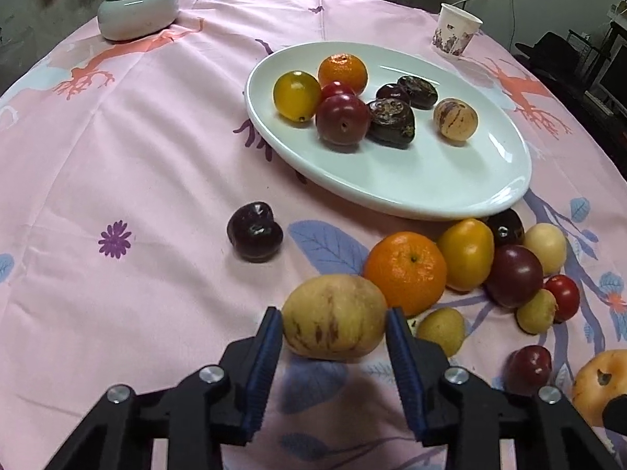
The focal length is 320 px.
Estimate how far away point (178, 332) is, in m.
0.143
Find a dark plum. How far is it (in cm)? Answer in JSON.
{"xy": [255, 231], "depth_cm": 16.8}
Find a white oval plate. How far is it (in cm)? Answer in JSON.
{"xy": [464, 181], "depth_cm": 24.4}
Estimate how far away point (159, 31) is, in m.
0.375
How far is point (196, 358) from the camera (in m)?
0.138
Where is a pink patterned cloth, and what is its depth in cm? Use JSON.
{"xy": [71, 213], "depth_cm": 16.8}
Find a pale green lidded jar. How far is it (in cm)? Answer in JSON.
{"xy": [139, 7], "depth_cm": 31.5}
